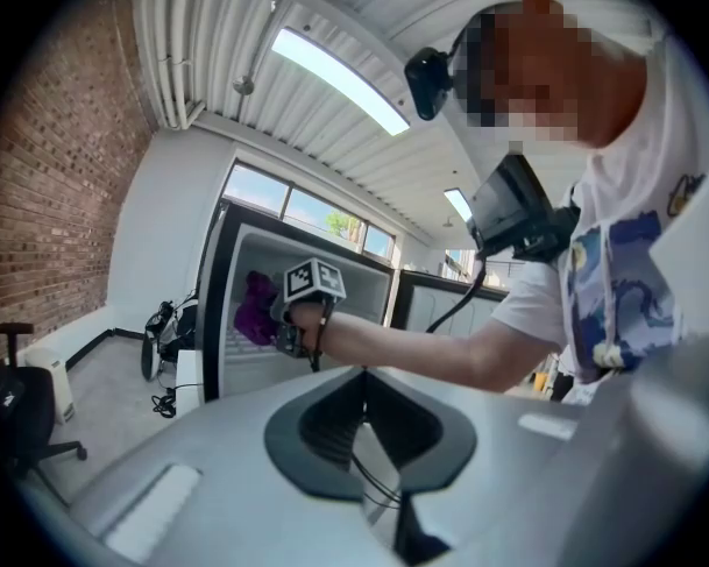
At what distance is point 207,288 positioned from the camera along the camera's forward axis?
0.18m

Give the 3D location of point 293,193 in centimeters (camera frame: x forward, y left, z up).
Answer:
(249.2, 95.7, 140.4)

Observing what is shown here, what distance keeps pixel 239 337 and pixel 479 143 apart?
89.84 inches

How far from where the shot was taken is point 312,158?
2166mm

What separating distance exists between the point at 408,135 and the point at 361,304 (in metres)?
1.95

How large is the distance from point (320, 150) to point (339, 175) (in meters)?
0.54

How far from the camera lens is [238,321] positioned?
1.084 ft

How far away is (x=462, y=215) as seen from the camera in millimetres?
2133

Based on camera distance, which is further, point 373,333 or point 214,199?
point 214,199

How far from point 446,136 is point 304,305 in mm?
1811

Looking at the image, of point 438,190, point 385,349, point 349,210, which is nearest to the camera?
point 385,349

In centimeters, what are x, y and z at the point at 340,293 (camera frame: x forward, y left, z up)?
(29.5, 2.4, -1.8)

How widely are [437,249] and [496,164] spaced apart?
9.147ft

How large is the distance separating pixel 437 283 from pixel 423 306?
70 mm

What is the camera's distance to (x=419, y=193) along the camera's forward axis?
2511mm

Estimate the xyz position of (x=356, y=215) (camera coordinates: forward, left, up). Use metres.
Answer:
(3.274, -0.041, 1.322)

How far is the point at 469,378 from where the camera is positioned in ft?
0.68

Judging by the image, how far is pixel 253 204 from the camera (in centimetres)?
217.0

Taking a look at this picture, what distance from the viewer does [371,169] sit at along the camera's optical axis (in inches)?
86.46

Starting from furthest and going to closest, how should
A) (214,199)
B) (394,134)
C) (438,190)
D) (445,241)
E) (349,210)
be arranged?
(445,241) → (349,210) → (438,190) → (214,199) → (394,134)

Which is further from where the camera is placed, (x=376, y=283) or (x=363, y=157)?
(x=363, y=157)

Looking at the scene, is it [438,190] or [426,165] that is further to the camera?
[438,190]

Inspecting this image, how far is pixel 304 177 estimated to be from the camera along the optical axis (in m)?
2.27
